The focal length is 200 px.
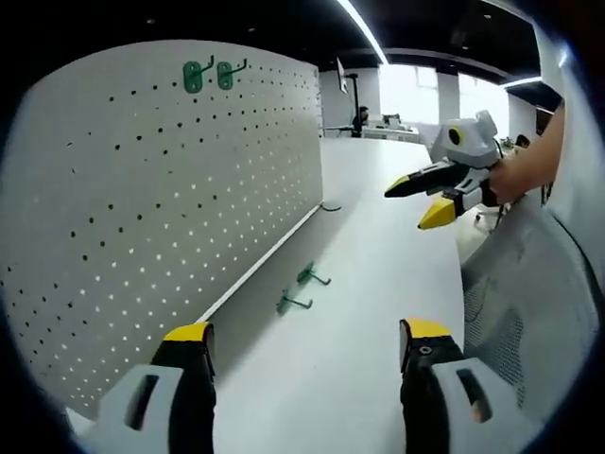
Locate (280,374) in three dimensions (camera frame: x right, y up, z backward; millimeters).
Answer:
(-28, -165, -186)

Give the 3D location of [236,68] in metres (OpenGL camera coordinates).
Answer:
(-0.096, 0.230, -0.202)

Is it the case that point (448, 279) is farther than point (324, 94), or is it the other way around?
point (324, 94)

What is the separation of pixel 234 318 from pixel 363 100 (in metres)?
5.811

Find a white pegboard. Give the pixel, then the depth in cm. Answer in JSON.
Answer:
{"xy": [142, 189], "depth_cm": 15.1}

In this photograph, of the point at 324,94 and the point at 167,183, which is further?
the point at 324,94

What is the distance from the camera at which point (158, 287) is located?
183mm

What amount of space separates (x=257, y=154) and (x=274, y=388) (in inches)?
12.68

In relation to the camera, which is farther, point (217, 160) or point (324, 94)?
point (324, 94)

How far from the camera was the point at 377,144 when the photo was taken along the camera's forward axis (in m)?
1.442

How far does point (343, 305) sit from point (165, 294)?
23.8cm

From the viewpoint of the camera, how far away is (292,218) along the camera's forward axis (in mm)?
426

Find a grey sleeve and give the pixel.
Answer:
[510, 312]

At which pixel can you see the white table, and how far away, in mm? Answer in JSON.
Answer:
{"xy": [359, 284], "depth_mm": 296}

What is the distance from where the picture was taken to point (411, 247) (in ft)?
1.161

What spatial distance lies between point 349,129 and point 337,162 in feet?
4.334

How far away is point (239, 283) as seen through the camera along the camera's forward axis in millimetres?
312

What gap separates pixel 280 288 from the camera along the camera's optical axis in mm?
305

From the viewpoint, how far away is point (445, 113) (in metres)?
3.730

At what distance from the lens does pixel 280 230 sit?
395 millimetres
